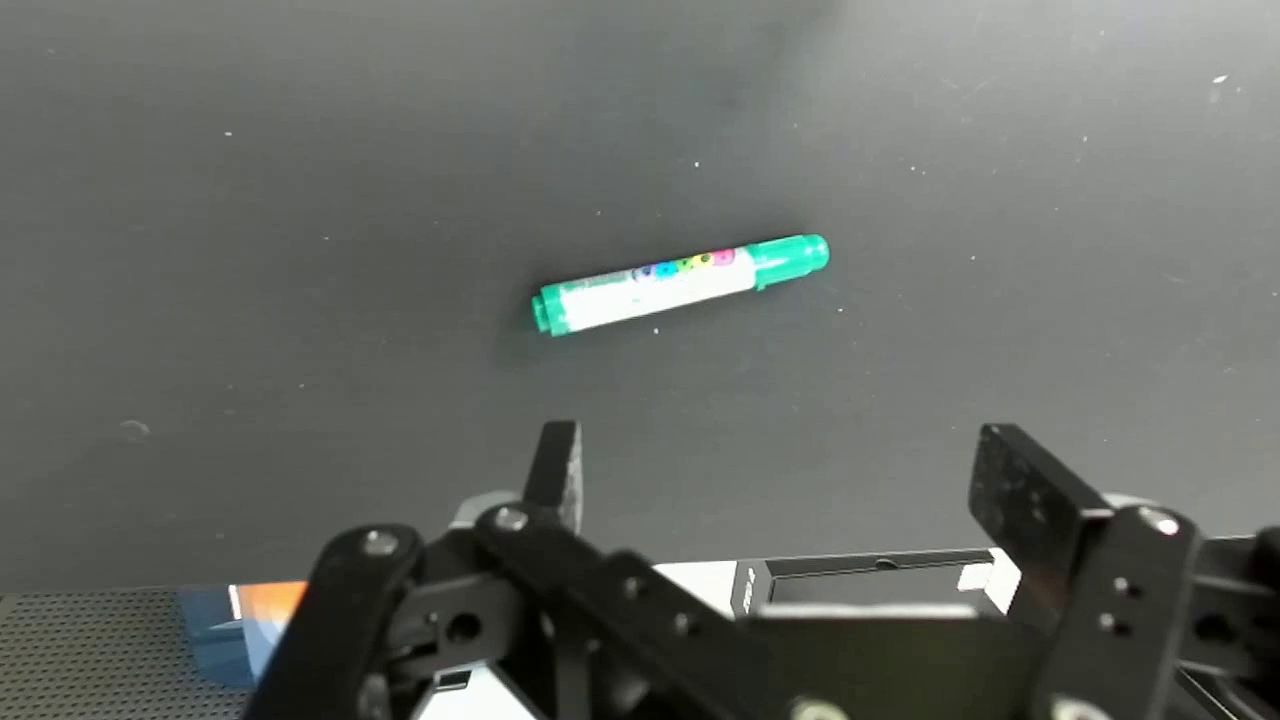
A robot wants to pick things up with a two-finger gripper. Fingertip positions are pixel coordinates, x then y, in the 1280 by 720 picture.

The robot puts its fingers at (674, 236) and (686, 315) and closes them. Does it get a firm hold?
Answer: Yes

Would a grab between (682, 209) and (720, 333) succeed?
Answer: Yes

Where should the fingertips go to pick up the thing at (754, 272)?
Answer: [[662, 214], [679, 337]]

